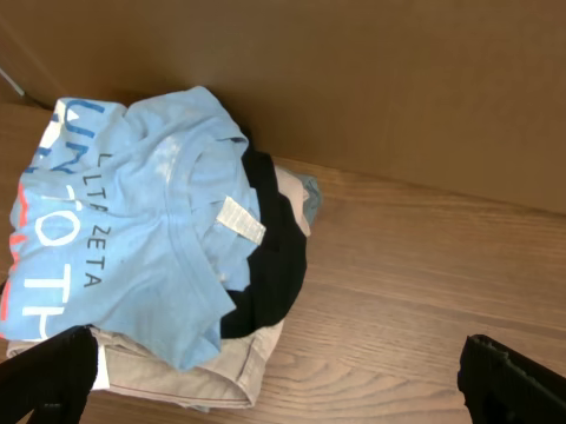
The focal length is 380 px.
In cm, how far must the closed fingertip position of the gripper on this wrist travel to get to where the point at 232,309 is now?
24.2

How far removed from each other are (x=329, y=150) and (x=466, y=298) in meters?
0.255

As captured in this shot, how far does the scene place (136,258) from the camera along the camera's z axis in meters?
0.316

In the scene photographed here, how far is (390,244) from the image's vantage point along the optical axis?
502 millimetres

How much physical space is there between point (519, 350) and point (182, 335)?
0.403m

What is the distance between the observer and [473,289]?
0.486 m

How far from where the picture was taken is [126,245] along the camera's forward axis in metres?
0.321

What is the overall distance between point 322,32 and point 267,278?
0.218 meters

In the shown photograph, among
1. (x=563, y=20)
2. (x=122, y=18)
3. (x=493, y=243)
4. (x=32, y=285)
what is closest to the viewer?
(x=563, y=20)

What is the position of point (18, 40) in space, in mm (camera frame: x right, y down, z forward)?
(-293, -190, 418)

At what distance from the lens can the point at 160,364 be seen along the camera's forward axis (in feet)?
1.220

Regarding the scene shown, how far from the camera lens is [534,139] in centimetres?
38.8

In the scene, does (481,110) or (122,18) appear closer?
(122,18)

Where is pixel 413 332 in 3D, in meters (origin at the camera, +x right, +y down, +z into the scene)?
(0.156, 0.145, 0.460)

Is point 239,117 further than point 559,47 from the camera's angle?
Yes

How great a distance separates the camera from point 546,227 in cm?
52.7

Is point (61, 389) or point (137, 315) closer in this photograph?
point (61, 389)

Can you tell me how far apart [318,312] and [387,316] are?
0.276 ft

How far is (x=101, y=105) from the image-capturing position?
373mm

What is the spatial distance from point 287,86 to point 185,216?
0.542 ft

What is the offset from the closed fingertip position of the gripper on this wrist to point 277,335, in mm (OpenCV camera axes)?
(-4, 92, 297)

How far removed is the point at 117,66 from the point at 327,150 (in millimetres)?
261

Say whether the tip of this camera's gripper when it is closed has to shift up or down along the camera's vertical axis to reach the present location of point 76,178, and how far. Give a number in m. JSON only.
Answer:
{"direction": "up", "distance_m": 0.062}

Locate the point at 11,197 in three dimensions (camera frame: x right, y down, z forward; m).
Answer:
(-0.355, -0.019, 0.494)

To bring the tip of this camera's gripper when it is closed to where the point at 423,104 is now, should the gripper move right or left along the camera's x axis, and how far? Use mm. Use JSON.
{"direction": "right", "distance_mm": 138}

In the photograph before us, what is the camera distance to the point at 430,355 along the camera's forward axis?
0.451 meters

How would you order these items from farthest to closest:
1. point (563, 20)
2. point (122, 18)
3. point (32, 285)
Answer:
point (122, 18) → point (32, 285) → point (563, 20)
